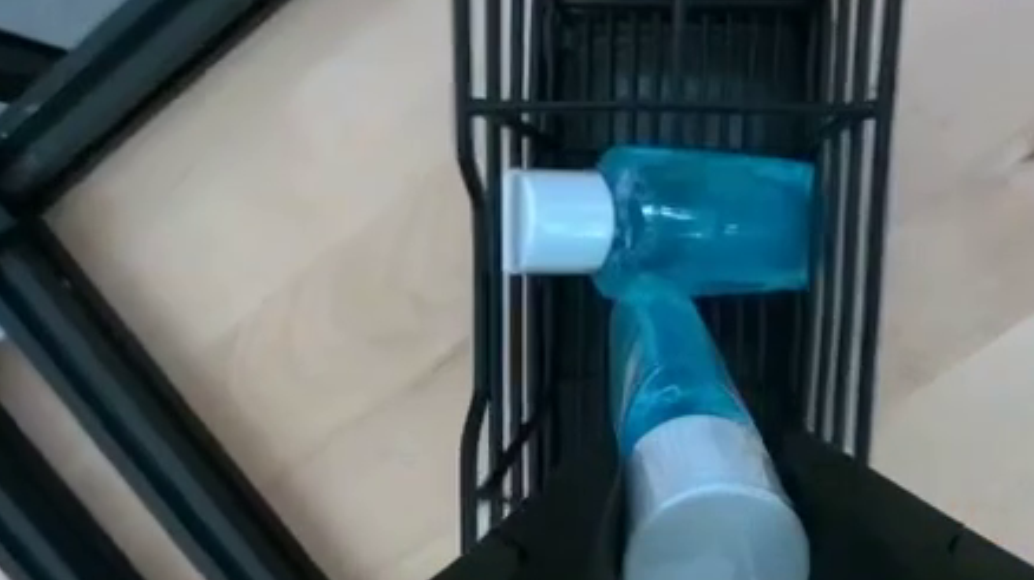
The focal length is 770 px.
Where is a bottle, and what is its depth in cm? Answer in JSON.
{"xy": [570, 213], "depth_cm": 15.4}
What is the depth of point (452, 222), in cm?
22.7
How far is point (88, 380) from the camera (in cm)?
22.7
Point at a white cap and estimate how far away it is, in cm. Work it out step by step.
Location: (718, 545)
Endpoints: (631, 531), (803, 531)
Size in the image = 803 - 631 = 172 px
Physical size ≈ 1.9 cm
Depth = focal length * physical size / size in the image = 770 * 1.9 / 172 = 8.5 cm
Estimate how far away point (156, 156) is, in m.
0.229
